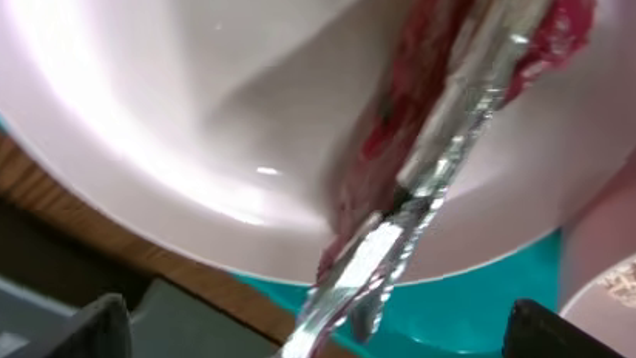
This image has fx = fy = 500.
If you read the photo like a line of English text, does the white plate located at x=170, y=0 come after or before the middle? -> before
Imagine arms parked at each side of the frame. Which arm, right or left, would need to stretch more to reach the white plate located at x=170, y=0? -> right
